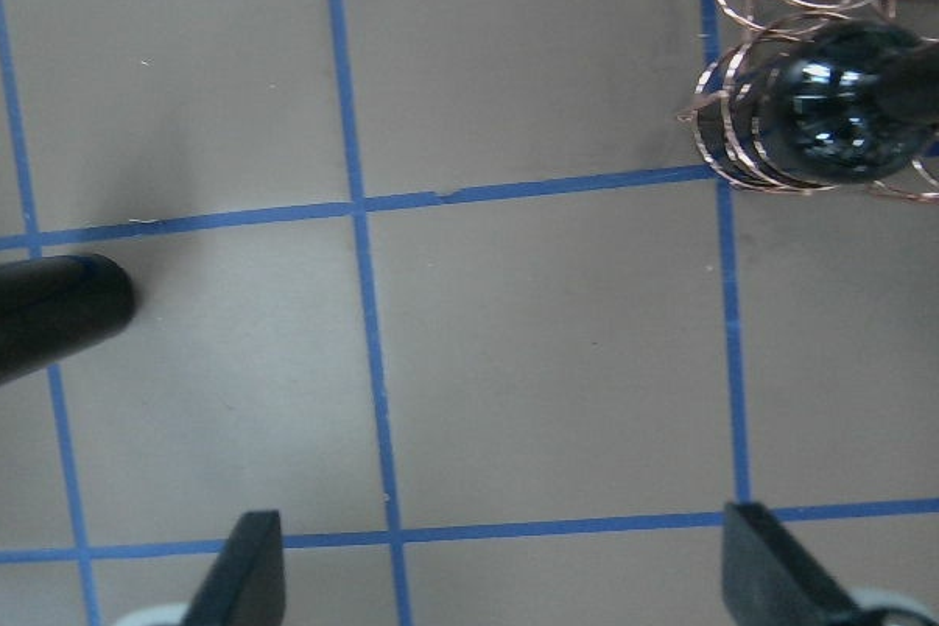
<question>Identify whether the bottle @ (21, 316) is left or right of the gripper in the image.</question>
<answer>Easy: left.</answer>
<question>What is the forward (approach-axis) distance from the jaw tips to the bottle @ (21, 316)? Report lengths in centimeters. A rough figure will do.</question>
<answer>About 24cm, forward only.</answer>
